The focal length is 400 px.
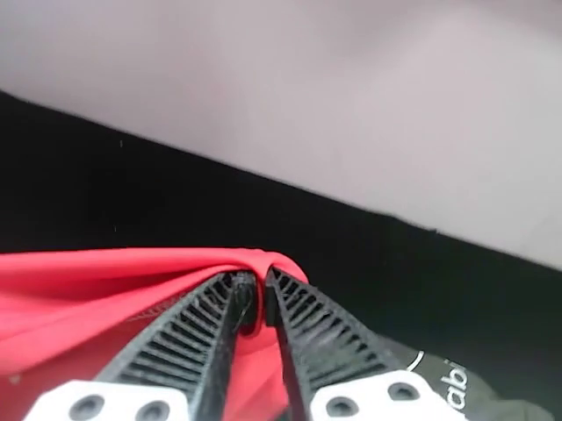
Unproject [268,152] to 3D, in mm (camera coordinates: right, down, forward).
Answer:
(-8, -54, 415)

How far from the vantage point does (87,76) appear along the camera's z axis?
0.395 metres

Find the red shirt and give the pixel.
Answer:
(105, 298)

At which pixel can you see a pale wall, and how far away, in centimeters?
(352,89), 34.4 centimeters

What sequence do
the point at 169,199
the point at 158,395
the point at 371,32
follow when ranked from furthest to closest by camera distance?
the point at 169,199
the point at 371,32
the point at 158,395

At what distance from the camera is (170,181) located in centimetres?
39.6

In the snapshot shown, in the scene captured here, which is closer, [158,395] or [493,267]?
[158,395]

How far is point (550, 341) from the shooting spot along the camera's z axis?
14.75 inches

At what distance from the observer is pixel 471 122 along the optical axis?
1.123 feet

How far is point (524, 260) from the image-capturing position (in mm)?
422

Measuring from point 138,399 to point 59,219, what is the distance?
1.083 ft

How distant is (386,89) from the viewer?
33.8 centimetres

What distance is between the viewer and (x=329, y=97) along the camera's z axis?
355mm

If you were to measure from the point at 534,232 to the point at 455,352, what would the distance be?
0.162 metres

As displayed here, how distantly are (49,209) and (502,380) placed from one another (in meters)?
0.426

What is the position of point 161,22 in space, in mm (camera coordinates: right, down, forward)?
(-96, -151, 333)

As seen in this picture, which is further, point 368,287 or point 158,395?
point 368,287

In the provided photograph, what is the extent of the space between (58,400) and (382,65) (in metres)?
0.316

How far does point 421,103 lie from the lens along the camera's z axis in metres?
0.340
